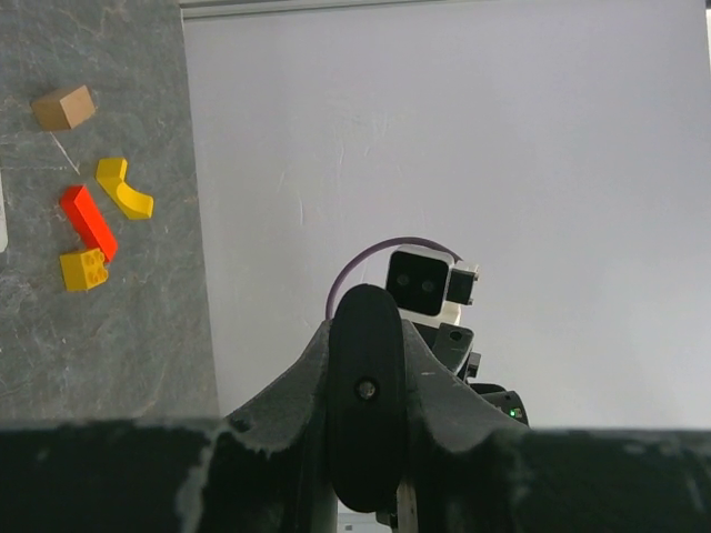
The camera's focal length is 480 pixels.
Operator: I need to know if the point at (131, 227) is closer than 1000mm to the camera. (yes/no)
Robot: Yes.
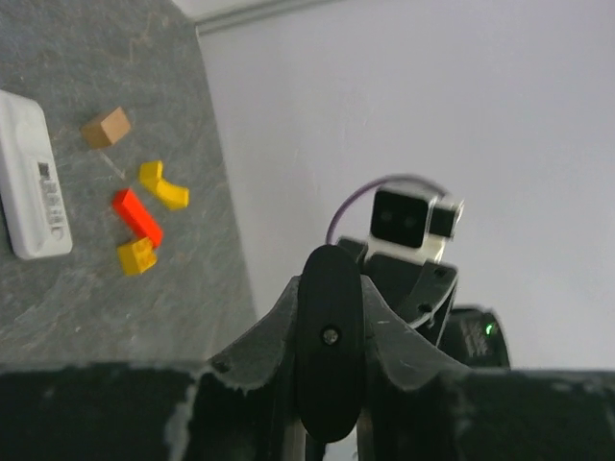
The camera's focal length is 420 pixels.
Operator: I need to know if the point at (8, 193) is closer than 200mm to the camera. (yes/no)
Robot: No.
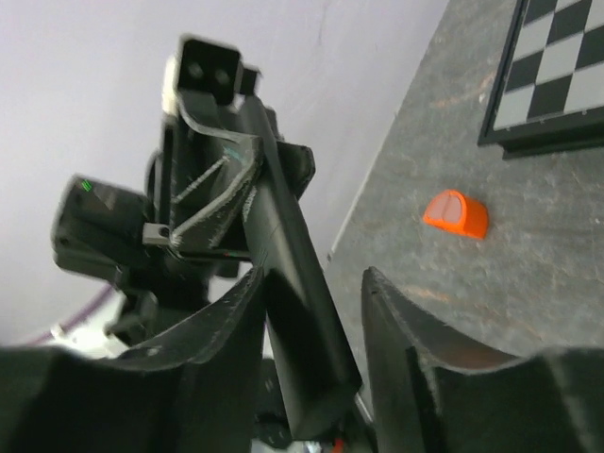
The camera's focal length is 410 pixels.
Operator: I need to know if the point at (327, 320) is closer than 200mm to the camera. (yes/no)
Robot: Yes.
